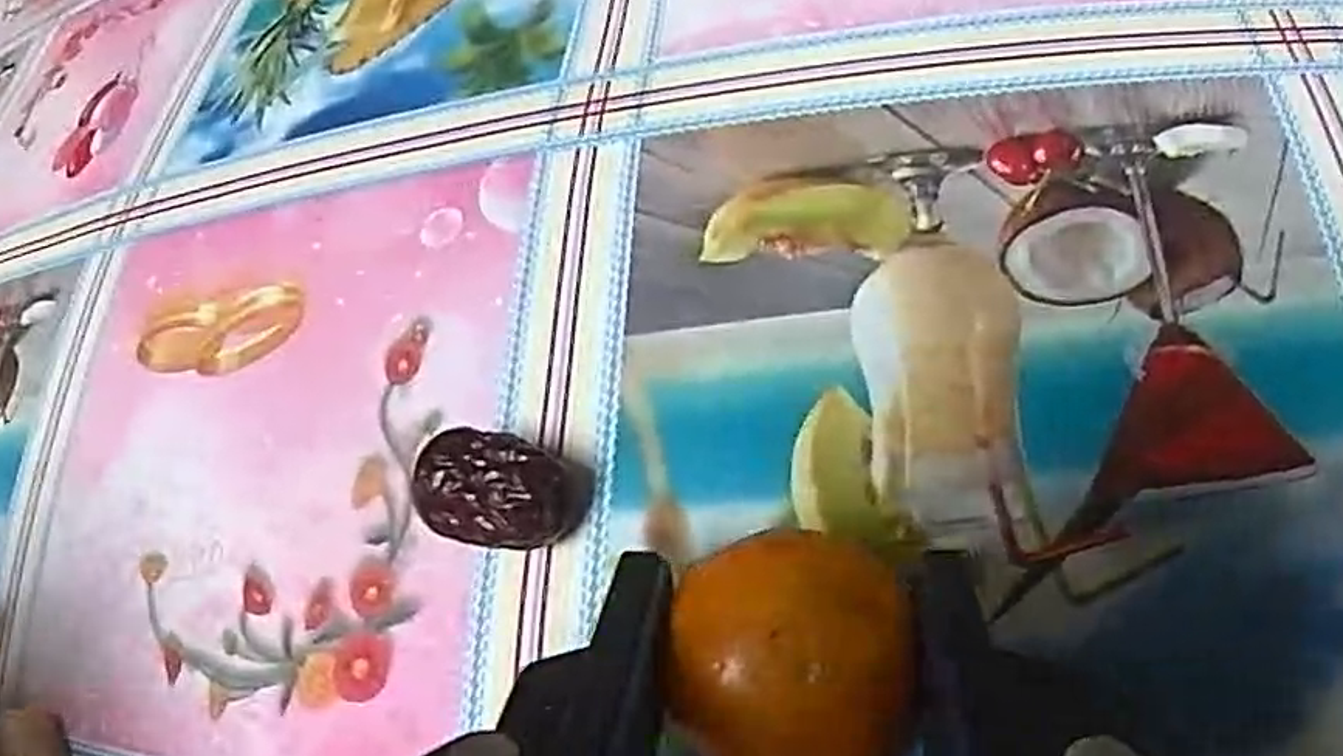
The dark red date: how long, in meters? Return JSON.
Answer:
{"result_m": 0.030}
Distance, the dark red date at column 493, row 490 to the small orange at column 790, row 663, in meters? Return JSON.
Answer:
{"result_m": 0.059}
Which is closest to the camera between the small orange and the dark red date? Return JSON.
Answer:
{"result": "small orange"}
